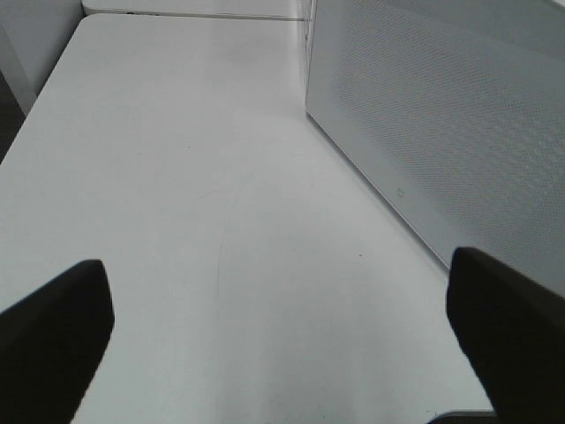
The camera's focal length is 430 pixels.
- nearer item, point (138, 306) vs point (376, 215): Point (138, 306)
- nearer item, point (346, 197) vs point (176, 111): Point (346, 197)
- nearer item, point (546, 338) vs point (182, 260): Point (546, 338)
- point (399, 65) camera distance: 37.8 cm
- real distance point (376, 215) to point (138, 306): 25.1 cm
